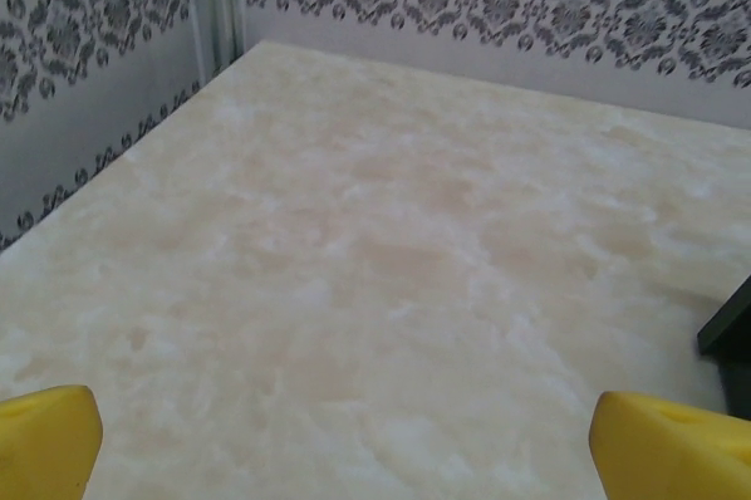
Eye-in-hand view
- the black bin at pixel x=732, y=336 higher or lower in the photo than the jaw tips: higher
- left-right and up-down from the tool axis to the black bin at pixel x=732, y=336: right by 18 cm; down by 7 cm
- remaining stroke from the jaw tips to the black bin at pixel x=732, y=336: 12 cm
